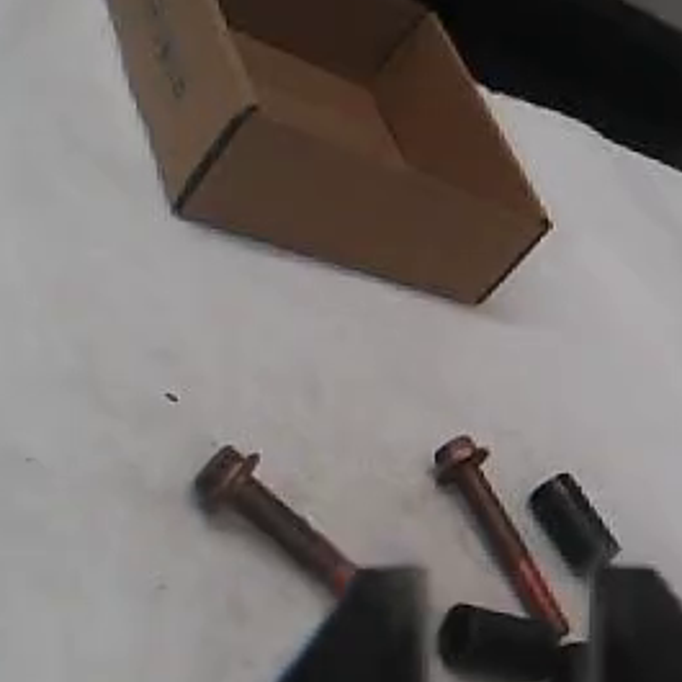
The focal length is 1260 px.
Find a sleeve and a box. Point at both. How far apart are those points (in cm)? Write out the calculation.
Sleeve: at (500, 644), depth ≈ 38.1 cm
Box: at (194, 55), depth ≈ 46.3 cm
Difference in the image plane ≈ 22.5 cm
Depth difference = 46.3 − 38.1 = 8.2 cm
Straight-line distance = √(difference in the image plane² + depth difference²) = √(22.5² + 8.2²) = 23.9 cm
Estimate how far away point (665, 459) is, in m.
0.569
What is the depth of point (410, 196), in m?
0.484
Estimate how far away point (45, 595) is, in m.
0.307
